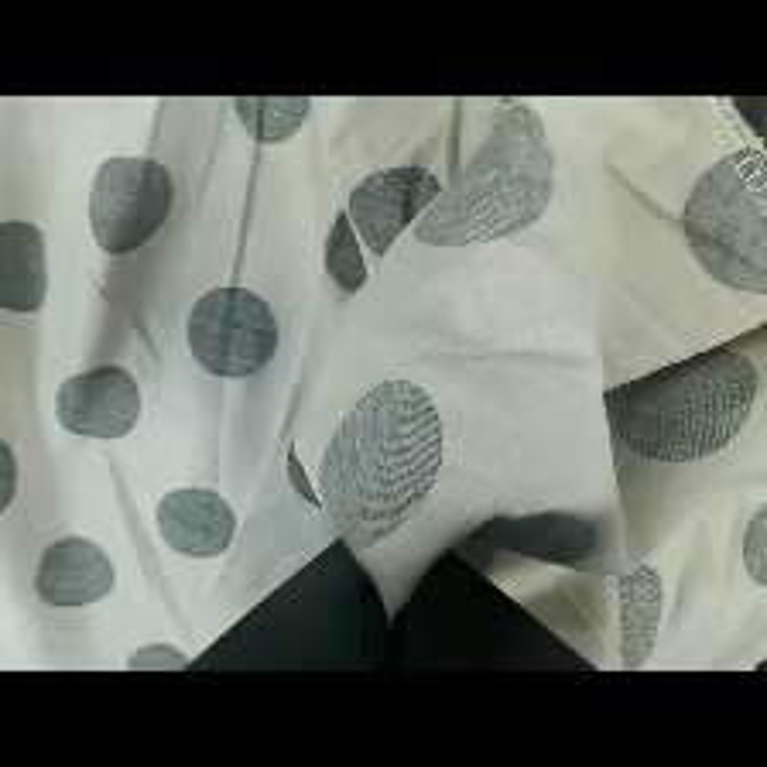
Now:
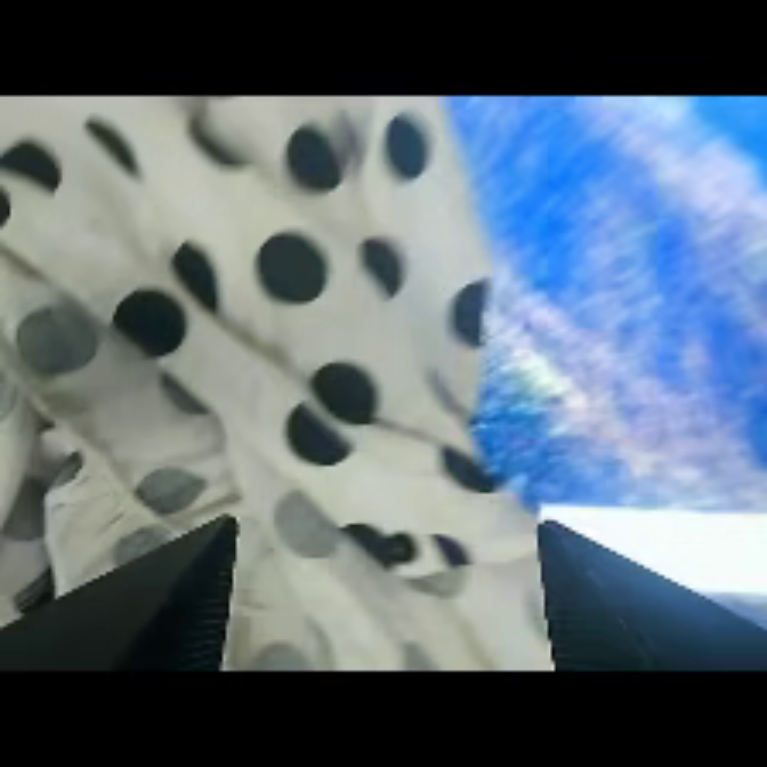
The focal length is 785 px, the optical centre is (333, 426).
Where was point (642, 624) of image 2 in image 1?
on the gripper
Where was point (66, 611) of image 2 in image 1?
on the gripper
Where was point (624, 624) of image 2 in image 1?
on the gripper
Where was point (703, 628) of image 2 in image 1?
on the gripper
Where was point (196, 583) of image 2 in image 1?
on the gripper
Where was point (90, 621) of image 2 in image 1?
on the gripper
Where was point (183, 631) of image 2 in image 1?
on the gripper
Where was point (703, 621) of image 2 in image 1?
on the gripper
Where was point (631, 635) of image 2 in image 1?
on the gripper
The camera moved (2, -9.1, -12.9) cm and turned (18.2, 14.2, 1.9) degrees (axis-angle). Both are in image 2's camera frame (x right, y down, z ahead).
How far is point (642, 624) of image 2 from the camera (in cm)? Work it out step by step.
Match in image 1: it moves with the camera, so can't triangulate
Depth: about 12.2 cm
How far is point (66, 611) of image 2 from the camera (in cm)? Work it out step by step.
Match in image 1: it moves with the camera, so can't triangulate
Depth: about 12.0 cm
